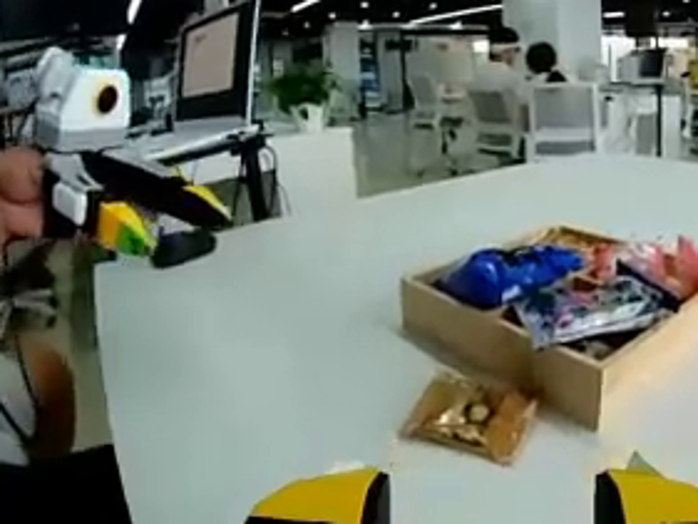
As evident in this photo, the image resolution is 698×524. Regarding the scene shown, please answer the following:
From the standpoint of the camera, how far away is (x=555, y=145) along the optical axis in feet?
9.740

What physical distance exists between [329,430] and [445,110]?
396.5cm

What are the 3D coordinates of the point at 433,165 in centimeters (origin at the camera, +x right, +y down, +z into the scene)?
(72.2, -84.4, 446.0)

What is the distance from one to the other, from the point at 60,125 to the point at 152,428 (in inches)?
8.74

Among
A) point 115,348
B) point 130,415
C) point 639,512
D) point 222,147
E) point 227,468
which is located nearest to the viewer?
point 639,512

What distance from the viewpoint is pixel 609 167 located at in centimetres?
100.0

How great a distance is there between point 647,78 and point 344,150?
89.27 inches

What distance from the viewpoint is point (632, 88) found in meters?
2.955

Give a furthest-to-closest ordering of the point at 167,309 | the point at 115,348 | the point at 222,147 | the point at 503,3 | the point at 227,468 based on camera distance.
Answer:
the point at 503,3 > the point at 222,147 > the point at 167,309 > the point at 115,348 > the point at 227,468

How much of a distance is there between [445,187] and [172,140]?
51.6cm

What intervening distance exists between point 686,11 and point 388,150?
3.613 metres

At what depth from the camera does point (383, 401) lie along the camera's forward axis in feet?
1.134

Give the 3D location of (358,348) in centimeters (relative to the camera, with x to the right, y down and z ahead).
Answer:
(0.7, 7.0, 42.2)

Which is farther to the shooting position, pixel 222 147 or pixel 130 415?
pixel 222 147

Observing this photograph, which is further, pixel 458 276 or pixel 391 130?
pixel 391 130

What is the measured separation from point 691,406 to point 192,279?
544 millimetres

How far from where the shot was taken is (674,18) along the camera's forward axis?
4359mm

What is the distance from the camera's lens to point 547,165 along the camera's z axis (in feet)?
3.478

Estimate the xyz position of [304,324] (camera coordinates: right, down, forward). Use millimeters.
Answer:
(-42, 56, 474)

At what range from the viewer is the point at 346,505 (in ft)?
0.295

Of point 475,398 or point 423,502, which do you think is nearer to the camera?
point 423,502

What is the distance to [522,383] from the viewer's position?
32.2 cm

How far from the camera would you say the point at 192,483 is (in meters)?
0.287
